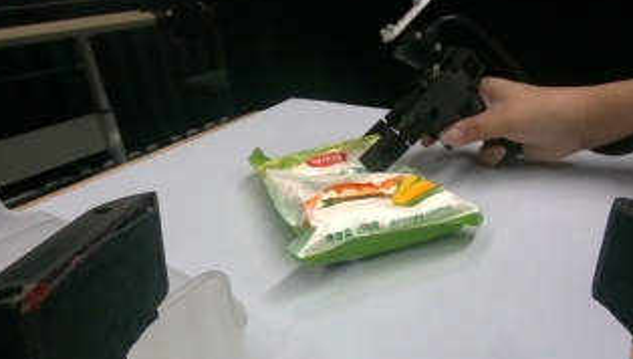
> Could you estimate how much farther the surface at 128,45 is from the camera than the surface at 248,81 in inches?
30.0
> What is the Euclidean distance between the surface at 208,299 and the surface at 128,45 in inches?
95.7
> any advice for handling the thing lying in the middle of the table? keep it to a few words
grip gently, don't crush or tear it
> Find the distance between the surface at 208,299 and the camera. Answer in inches.
6.3
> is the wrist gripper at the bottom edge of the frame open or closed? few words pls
open, jaws wide apart
> Give me the direct distance from the bag seen at 365,204 to the surface at 323,49. Answer in inches.
36.4
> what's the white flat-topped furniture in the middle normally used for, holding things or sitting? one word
holding
